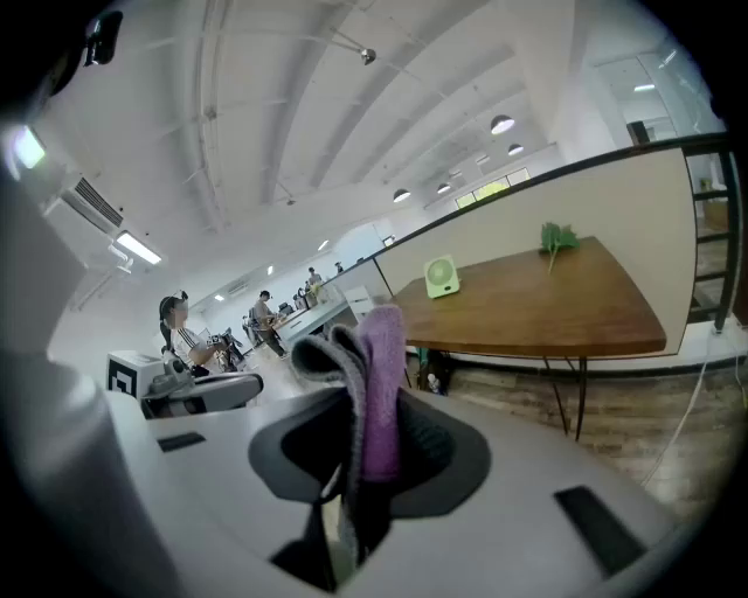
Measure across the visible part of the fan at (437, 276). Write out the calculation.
True size ~ 12.7 cm
Endpoints: (426, 280), (456, 272)
Size in pixels = sqrt((456 - 426)**2 + (280 - 272)**2) = 31 px
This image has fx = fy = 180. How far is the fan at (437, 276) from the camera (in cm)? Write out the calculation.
Depth = focal length * true size / size in pixels = 180 * 12.7 / 31 = 73.7 cm
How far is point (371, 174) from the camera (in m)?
4.493
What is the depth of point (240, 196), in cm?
293.2
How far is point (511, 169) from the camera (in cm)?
369.4
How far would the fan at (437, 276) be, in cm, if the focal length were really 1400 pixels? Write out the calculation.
Depth = focal length * true size / size in pixels = 1400 * 12.7 / 31 = 573.5 cm
